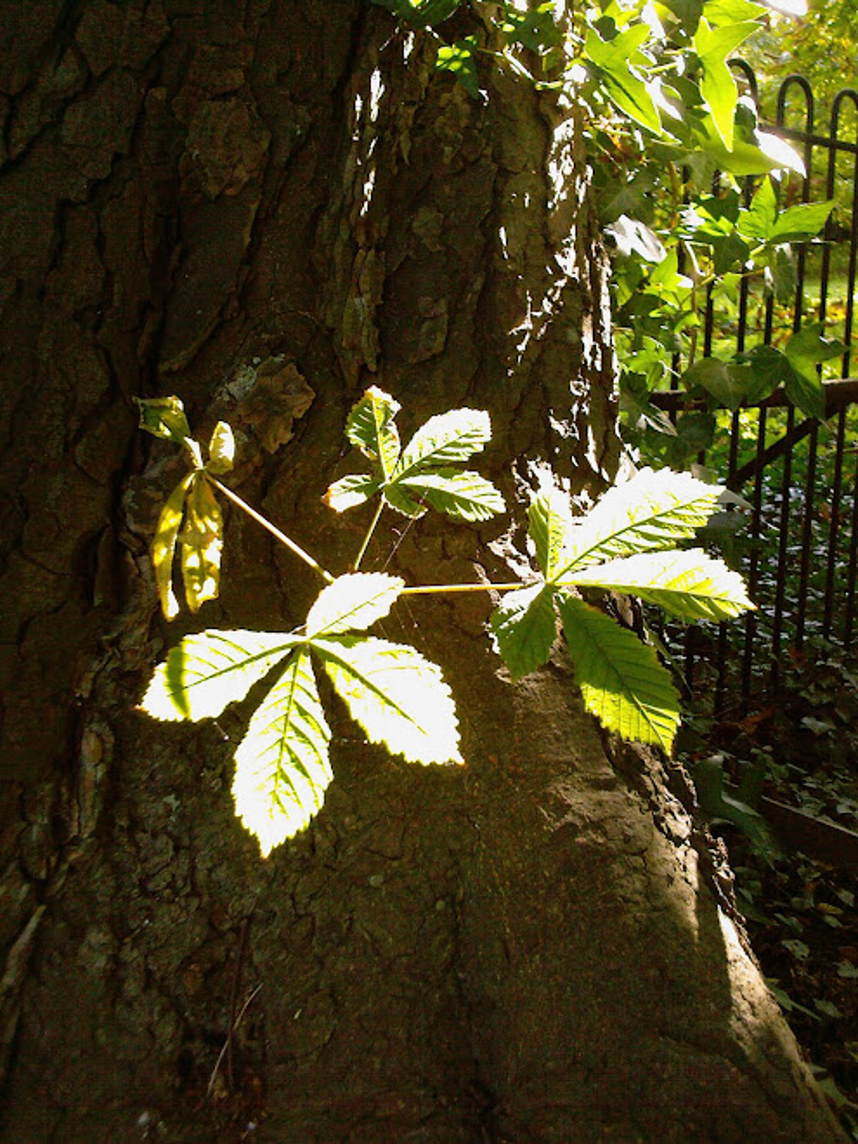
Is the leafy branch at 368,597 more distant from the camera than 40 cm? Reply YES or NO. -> YES.
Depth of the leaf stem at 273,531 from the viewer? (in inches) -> 25.2 in.
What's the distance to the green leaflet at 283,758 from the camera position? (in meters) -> 0.566 m.
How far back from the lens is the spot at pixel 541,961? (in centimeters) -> 70.7 cm.
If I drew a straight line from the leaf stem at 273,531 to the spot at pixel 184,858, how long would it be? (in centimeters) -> 20.4 cm.
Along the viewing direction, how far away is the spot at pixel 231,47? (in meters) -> 0.777 m.
